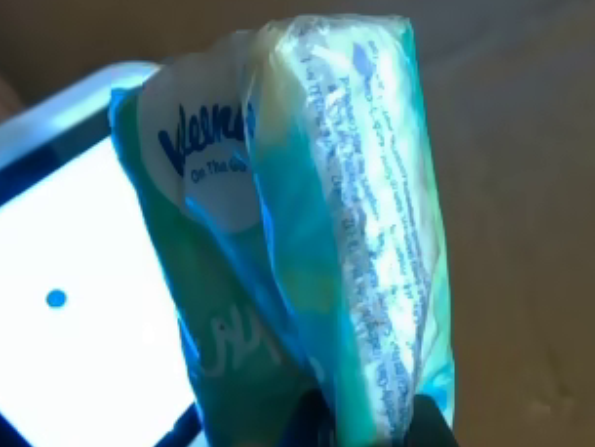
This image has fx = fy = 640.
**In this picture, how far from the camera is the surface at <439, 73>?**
~200 mm

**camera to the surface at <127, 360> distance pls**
~148 mm

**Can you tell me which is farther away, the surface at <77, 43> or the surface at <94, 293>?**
The surface at <77, 43>

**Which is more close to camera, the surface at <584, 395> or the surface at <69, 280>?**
The surface at <69, 280>

